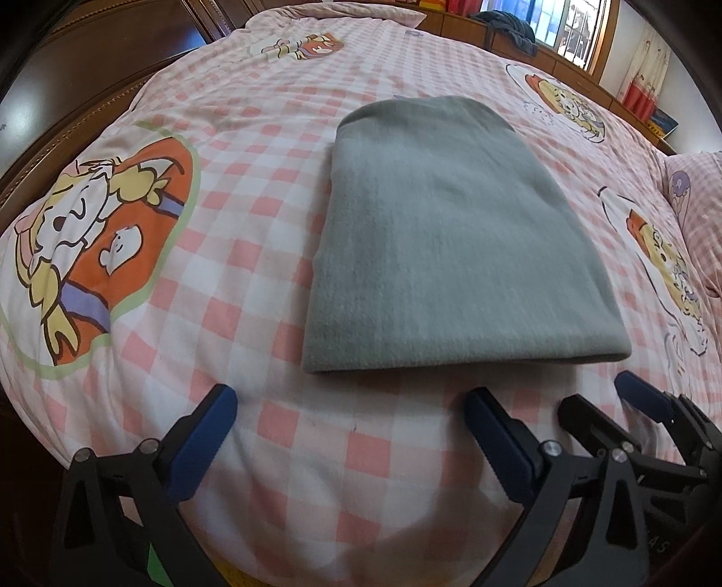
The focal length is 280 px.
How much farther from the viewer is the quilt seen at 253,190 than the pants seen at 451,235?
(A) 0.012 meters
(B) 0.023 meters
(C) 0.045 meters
C
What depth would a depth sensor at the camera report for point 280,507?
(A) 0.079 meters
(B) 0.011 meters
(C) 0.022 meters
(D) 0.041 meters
A
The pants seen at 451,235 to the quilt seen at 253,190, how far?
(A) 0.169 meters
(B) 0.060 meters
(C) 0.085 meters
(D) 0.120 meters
D
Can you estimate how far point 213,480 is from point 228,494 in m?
0.008 meters
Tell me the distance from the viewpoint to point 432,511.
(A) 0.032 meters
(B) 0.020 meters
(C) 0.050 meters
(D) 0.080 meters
D
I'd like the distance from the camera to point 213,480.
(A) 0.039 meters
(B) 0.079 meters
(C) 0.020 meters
B
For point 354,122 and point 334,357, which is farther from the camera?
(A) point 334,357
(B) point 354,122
B
